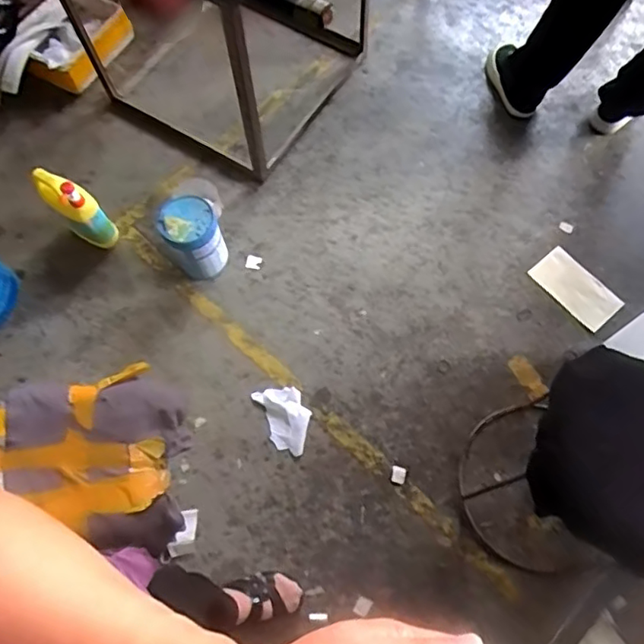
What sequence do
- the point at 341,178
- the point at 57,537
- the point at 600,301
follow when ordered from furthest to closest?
the point at 341,178
the point at 600,301
the point at 57,537

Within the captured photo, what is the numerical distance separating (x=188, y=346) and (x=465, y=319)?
65.2 cm

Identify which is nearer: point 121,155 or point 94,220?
point 94,220

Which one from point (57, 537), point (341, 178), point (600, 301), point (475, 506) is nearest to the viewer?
point (57, 537)

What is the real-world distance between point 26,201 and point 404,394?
101.5cm

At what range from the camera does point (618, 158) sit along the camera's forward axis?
1416 millimetres

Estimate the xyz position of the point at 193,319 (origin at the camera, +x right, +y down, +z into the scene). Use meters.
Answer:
(-0.304, -0.005, 1.336)

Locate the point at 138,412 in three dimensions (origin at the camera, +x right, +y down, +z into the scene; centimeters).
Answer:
(-31.0, 15.3, 95.9)

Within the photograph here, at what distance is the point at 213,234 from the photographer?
1242 mm

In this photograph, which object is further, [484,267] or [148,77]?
[148,77]

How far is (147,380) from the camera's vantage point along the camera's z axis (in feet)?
3.221

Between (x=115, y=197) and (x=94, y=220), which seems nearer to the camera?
(x=94, y=220)

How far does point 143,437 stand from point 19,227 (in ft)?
2.521

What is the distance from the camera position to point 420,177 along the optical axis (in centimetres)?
143.8

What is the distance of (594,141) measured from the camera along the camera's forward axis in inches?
57.30

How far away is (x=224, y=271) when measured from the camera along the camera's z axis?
4.525 feet

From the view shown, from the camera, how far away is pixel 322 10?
3.211 ft

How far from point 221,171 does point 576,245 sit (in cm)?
89.9

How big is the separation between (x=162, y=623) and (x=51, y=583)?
0.184 feet

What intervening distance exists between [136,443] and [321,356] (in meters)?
0.487

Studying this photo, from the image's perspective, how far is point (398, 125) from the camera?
1.490m

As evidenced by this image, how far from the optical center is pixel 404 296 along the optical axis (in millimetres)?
1350

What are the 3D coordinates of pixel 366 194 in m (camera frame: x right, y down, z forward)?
(0.116, -0.328, 1.438)
